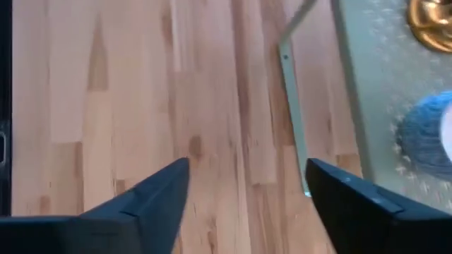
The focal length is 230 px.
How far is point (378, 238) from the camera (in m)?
0.062
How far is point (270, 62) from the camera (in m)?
0.333
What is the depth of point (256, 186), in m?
0.317
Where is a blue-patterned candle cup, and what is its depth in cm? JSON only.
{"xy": [424, 132], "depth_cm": 14.8}
